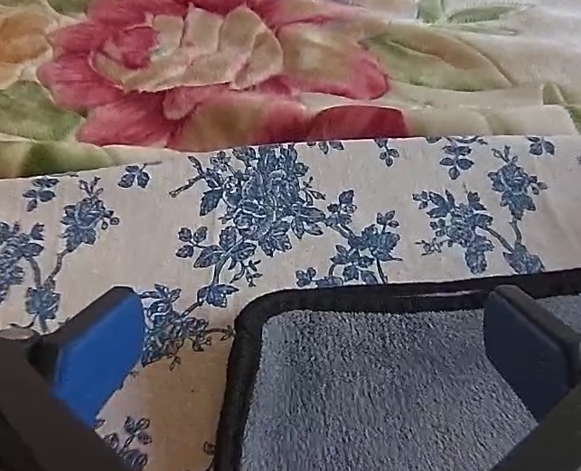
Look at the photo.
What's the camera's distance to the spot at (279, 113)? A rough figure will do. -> around 43 centimeters
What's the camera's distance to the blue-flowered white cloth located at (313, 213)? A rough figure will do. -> around 34 centimeters
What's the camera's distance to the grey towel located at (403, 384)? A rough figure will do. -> around 25 centimeters
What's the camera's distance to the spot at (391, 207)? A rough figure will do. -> around 34 centimeters
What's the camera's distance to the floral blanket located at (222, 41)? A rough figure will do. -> around 51 centimeters
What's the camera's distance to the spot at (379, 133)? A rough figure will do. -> around 40 centimeters
